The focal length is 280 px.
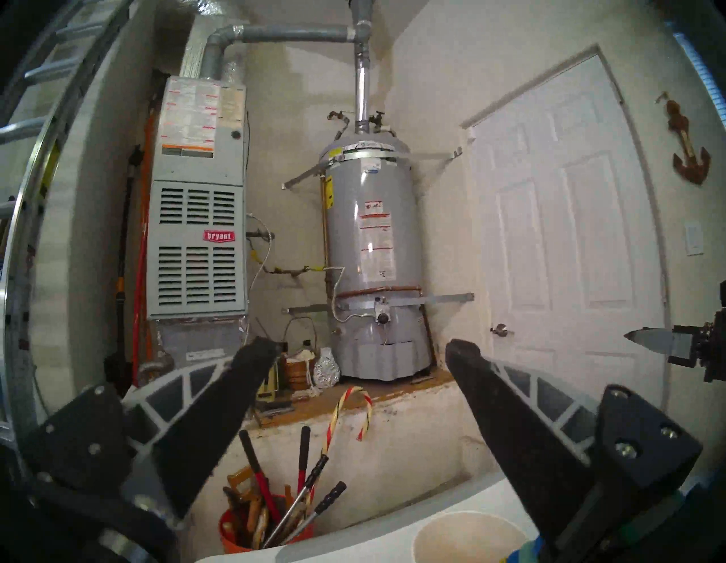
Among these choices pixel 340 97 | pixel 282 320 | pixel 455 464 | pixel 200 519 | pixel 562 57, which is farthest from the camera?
pixel 340 97

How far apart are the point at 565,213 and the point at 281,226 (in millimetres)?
1658

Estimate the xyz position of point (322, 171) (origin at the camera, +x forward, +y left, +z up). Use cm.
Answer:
(171.9, 24.3, 69.2)

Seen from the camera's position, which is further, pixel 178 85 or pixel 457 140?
pixel 457 140

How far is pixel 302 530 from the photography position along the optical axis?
700 mm

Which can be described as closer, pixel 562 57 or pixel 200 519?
pixel 200 519

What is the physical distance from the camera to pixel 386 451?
1.272 m

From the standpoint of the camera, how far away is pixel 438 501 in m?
0.356

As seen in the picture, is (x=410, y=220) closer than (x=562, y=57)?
No

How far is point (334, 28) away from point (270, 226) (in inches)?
50.23

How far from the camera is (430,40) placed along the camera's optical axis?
1.723 m

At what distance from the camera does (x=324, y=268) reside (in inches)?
60.02

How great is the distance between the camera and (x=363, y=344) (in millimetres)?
1468

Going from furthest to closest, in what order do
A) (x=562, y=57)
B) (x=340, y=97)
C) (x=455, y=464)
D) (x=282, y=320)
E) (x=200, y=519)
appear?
(x=340, y=97) → (x=282, y=320) → (x=455, y=464) → (x=562, y=57) → (x=200, y=519)

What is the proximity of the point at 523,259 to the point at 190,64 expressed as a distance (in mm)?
1947

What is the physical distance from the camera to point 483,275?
4.908ft

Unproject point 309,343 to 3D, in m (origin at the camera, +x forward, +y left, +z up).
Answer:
(1.648, 0.309, -0.379)

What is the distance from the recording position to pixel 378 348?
1417 millimetres

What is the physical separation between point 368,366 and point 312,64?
2467 millimetres

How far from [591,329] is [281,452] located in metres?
1.356

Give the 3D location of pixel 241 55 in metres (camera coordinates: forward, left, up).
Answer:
(1.333, 0.670, 1.259)

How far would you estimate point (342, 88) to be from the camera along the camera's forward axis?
227.5 cm

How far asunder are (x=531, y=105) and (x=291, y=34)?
1.314 meters
